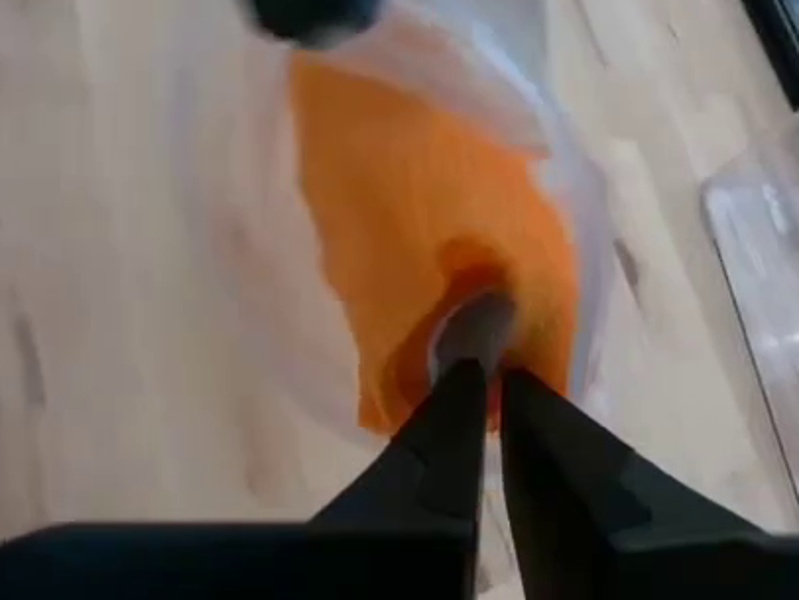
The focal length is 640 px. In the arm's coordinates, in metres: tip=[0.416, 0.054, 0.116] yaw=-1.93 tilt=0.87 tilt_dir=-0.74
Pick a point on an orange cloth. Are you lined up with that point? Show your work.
Orange cloth: pixel (431, 260)
Going straight down, the gripper lands at: (318, 476)
Error right in the picture ≈ -0.011 m (measured in the arm's xy plane; from this camera angle, the point appears right of the landing spot)
Error up in the picture ≈ 0.024 m
Picture right, in the arm's axes = (cos(yaw), sin(yaw)) = (cos(-1.93), sin(-1.93)) = (-0.352, -0.936)
Picture up, in the arm's axes = (-sin(yaw), cos(yaw)) = (0.936, -0.352)
Move = error right × picture right + error up × picture up = -0.011 × (-0.352, -0.936) + 0.024 × (0.936, -0.352) = (0.026, 0.002) m
New position = tip + move = (0.416, 0.054) + (0.026, 0.002) = (0.442, 0.056) m
Length of the move = √(0.026² + 0.002²) = 0.026 m
Lined up (within 0.02 m)? 0.026 ≥ 0.02, so no
